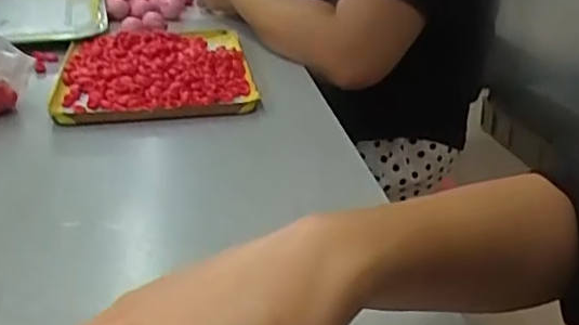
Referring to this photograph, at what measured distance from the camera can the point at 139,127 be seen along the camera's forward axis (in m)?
0.574

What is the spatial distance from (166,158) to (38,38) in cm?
27.8

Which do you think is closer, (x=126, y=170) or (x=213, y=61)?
(x=126, y=170)

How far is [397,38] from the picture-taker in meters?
0.802

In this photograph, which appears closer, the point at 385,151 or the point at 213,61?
the point at 213,61

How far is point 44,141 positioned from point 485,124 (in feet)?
6.213

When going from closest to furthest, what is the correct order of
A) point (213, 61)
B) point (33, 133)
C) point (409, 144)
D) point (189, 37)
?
point (33, 133) < point (213, 61) < point (189, 37) < point (409, 144)

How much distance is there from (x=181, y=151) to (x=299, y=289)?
395 mm

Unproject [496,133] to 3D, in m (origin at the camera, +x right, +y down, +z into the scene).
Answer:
(0.755, -0.105, 2.269)

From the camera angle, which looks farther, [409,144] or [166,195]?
[409,144]

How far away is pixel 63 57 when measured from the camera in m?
0.715

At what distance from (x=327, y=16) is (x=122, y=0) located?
0.309m

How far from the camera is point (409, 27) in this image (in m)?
0.778

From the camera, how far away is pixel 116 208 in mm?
605

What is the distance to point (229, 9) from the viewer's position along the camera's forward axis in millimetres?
820

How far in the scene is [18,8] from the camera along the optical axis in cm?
83.6

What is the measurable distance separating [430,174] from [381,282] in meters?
0.715

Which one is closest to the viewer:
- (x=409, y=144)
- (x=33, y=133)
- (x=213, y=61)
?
(x=33, y=133)

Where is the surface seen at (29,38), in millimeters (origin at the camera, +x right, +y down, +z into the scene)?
(-311, -149, 749)

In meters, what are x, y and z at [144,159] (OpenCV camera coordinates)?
(-0.137, -0.003, 0.588)

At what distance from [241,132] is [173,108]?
0.068 metres

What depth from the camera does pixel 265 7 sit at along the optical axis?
2.496 ft

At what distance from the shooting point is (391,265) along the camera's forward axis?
0.766 ft
